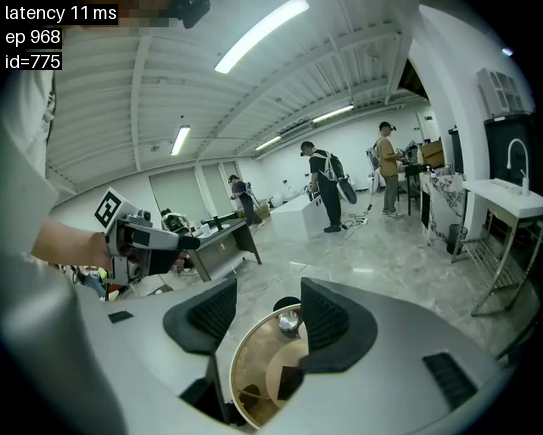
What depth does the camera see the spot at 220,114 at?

2.29 m

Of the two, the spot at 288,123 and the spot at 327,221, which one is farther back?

the spot at 288,123

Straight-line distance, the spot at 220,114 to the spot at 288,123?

2.03 m

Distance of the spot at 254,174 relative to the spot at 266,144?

1.61 m

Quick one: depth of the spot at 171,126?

1.92 m

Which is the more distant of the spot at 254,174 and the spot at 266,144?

the spot at 254,174

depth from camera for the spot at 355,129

3.45 m

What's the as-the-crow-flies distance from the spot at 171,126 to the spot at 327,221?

3.88 m

